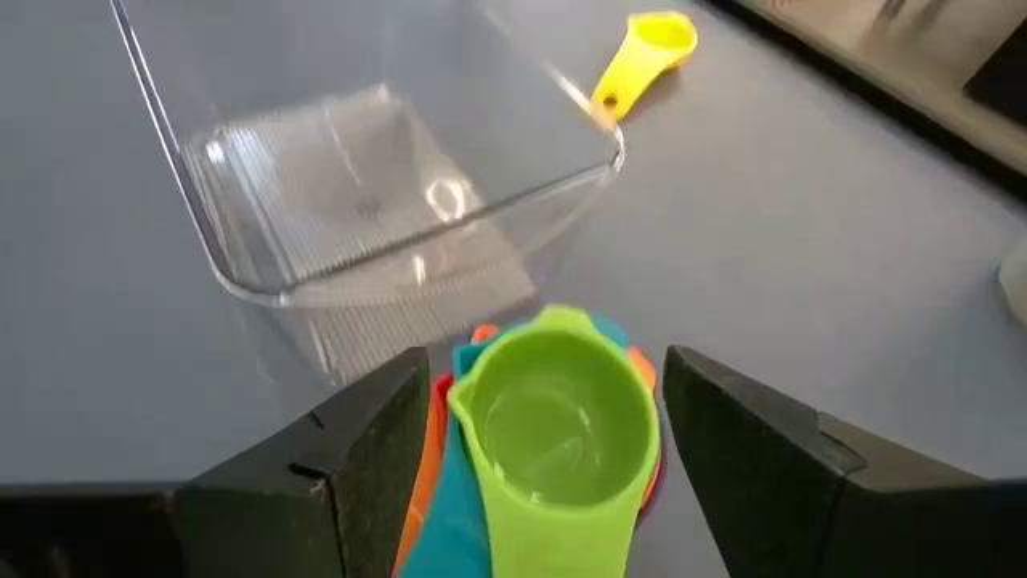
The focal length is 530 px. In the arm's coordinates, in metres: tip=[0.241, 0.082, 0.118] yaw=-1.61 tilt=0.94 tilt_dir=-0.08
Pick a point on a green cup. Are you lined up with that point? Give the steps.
Green cup: at (554, 426)
Going straight down, the gripper lands at: (530, 482)
Error right in the picture ≈ 0.008 m
Error up in the picture ≈ 0.020 m
Picture right, in the arm's axes = (cos(yaw), sin(yaw)) = (cos(-1.61), sin(-1.61)) = (-0.039, -0.999)
Picture up, in the arm's axes = (-sin(yaw), cos(yaw)) = (0.999, -0.039)
Move = error right × picture right + error up × picture up = 0.008 × (-0.039, -0.999) + 0.020 × (0.999, -0.039) = (0.020, -0.009) m
New position = tip + move = (0.241, 0.082) + (0.020, -0.009) = (0.261, 0.073) m
Distance to move = √(0.020² + (-0.009)²) = 0.022 m
Lined up (within 0.02 m)? 0.022 ≥ 0.02, so no
